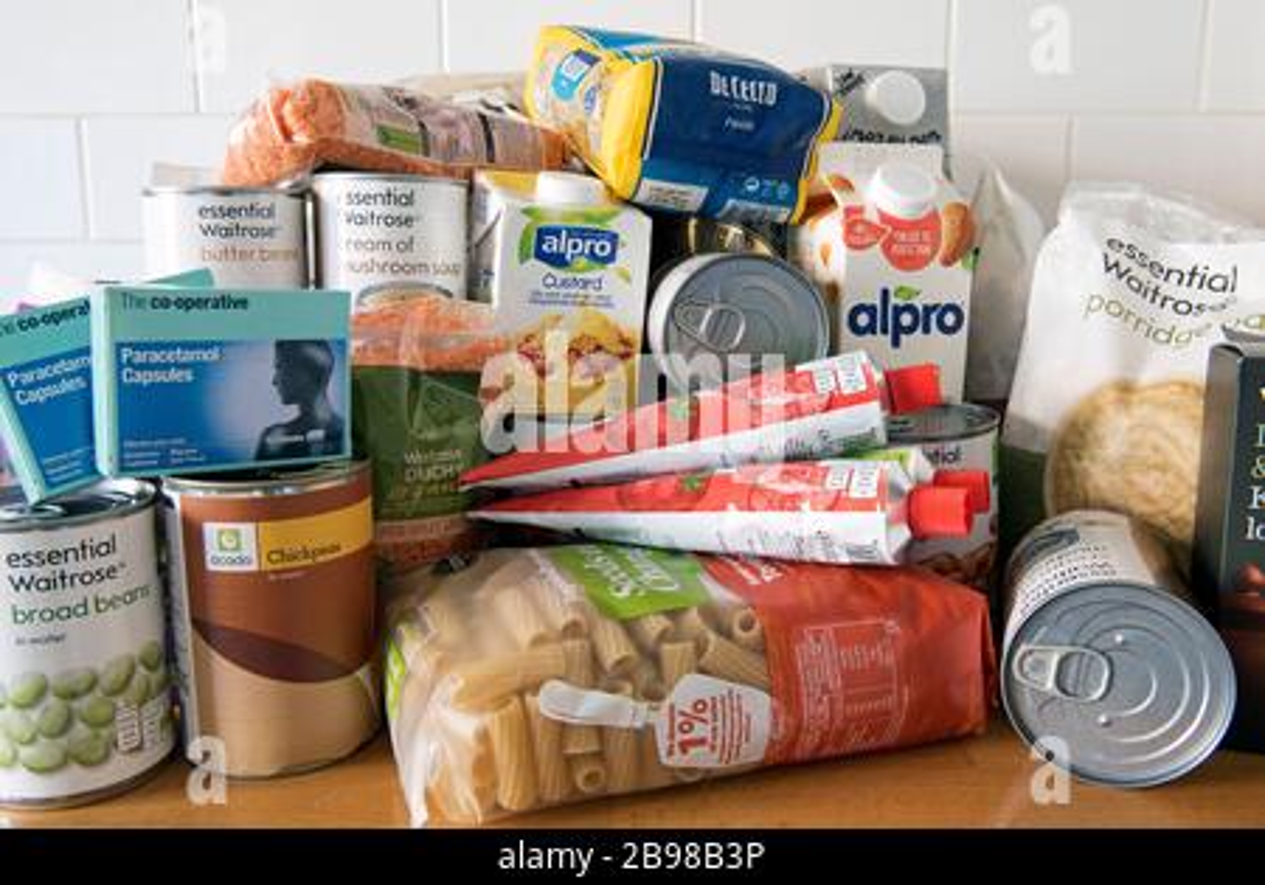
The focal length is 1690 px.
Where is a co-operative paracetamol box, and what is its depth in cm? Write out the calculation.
Pixel: (220, 377)
Opposite edges: (94, 383), (349, 372)
Size in pixels = √((349 − 94)² + (383 − 372)²) = 255 px
Real size ≈ 9.0 cm
Distance from the camera = focal length × real size ÷ size in pixels = 1690 × 9.0 ÷ 255 = 59.6 cm
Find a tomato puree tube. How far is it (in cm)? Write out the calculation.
Pixel: (760, 509)
Opposite edges: (473, 515), (968, 509)
Size in pixels = √((968 − 473)² + (515 − 509)²) = 495 px
Real size ≈ 18.9 cm
Distance from the camera = focal length × real size ÷ size in pixels = 1690 × 18.9 ÷ 495 = 64.5 cm
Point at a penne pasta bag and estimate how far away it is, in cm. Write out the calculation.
Pixel: (667, 675)
Opposite edges: (386, 698), (988, 647)
Size in pixels = √((988 − 386)² + (698 − 647)²) = 604 px
Real size ≈ 21.7 cm
Distance from the camera = focal length × real size ÷ size in pixels = 1690 × 21.7 ÷ 604 = 60.7 cm
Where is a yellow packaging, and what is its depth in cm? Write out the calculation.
Pixel: (681, 122)
Opposite edges: (529, 71), (813, 164)
Size in pixels = √((813 − 529)² + (164 − 71)²) = 299 px
Real size ≈ 12.6 cm
Distance from the camera = focal length × real size ÷ size in pixels = 1690 × 12.6 ÷ 299 = 71.2 cm
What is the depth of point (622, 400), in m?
0.71
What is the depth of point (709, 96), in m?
0.70
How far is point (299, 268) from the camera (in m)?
0.69
